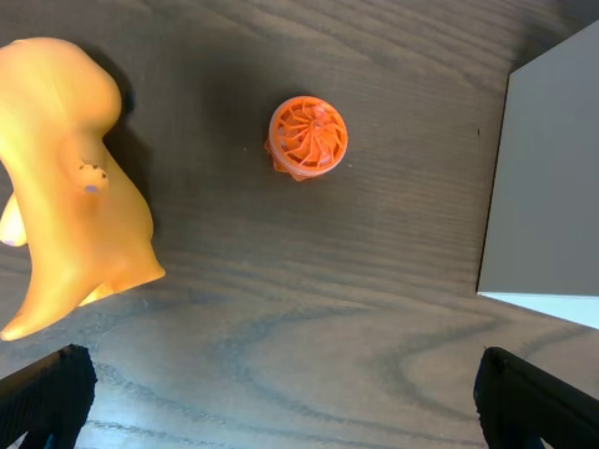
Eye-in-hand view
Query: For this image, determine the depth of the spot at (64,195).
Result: 17 cm
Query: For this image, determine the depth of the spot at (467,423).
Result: 29 cm
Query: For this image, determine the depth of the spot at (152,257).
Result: 20 cm
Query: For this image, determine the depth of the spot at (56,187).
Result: 17 cm
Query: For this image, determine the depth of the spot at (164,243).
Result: 25 cm
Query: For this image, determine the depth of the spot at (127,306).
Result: 24 cm
